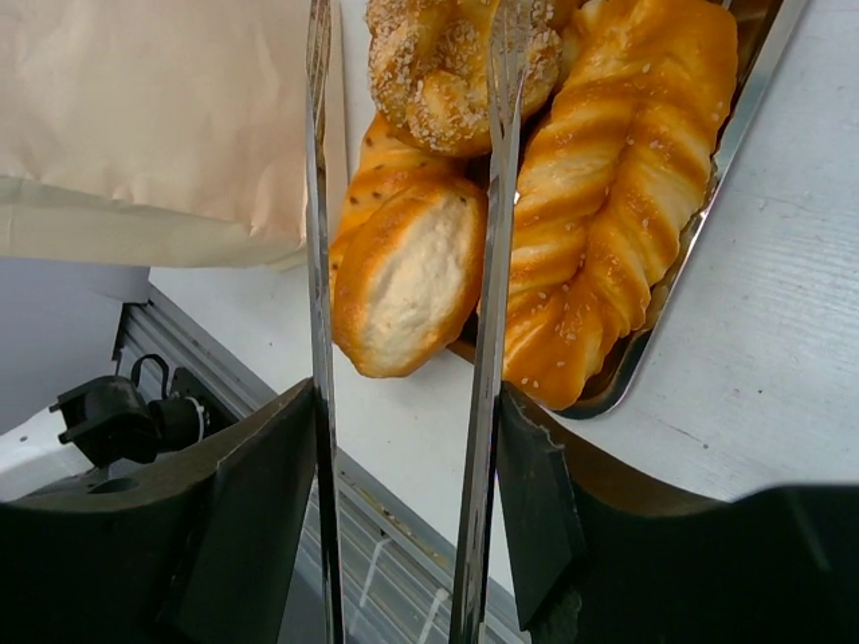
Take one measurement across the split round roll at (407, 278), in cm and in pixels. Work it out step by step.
Actual size ≈ 13.1 cm
Endpoints: (399, 375), (417, 180)
Apparent size = √((417 - 399)² + (375 - 180)²) = 196 px
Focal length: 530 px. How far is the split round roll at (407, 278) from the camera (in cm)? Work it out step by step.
Distance = focal length · actual size / apparent size = 530 · 13.1 / 196 = 35.4 cm
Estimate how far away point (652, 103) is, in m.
0.269
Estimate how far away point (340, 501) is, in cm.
48.9
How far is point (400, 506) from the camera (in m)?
0.437
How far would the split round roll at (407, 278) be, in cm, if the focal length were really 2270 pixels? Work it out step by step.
Distance = focal length · actual size / apparent size = 2270 · 13.1 / 196 = 151.7 cm
